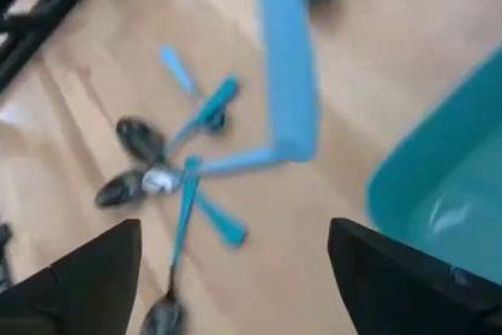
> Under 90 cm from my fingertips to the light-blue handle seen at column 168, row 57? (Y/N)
Y.
